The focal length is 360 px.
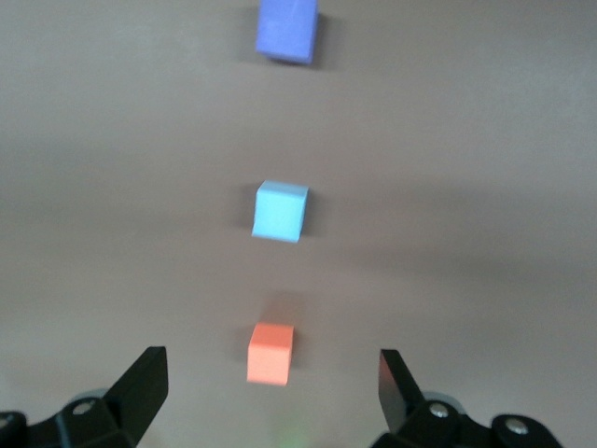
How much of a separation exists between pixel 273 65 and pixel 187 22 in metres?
0.121

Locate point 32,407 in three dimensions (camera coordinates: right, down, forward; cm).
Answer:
(-50.5, 34.2, 67.3)

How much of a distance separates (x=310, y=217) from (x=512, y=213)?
0.280 metres

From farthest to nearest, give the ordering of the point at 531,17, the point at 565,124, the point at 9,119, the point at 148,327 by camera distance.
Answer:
the point at 148,327 > the point at 9,119 > the point at 565,124 > the point at 531,17

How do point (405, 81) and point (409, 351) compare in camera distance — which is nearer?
point (405, 81)

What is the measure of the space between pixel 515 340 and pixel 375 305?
22.5 centimetres

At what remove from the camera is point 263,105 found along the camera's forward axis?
0.476m

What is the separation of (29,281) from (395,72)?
2.123 ft

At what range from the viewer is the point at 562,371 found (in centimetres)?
56.6

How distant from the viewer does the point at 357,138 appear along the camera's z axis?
1.577 ft

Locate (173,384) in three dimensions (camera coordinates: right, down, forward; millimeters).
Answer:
(-223, 279, 631)

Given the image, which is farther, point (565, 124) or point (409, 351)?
point (409, 351)

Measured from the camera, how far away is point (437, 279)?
53.4 centimetres

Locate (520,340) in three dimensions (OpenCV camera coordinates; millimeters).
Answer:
(339, 178, 554)

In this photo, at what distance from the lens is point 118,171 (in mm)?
518

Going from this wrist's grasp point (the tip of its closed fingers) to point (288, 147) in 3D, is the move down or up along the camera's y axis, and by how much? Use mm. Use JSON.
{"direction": "up", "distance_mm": 166}

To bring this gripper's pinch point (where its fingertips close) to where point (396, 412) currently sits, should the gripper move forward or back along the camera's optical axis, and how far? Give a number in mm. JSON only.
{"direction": "back", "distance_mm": 41}

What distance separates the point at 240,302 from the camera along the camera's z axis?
22.46 inches

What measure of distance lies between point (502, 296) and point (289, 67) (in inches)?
17.55

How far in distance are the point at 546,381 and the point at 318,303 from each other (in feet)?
1.274

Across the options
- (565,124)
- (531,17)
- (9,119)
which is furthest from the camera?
(9,119)

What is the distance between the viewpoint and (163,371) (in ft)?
0.484

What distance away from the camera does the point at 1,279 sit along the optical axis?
0.591 m

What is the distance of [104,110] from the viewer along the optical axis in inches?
19.39

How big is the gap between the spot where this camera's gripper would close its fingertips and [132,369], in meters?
0.061

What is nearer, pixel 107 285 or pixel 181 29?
pixel 181 29

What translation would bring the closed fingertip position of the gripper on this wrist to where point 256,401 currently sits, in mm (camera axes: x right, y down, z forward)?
(-66, 249, 466)
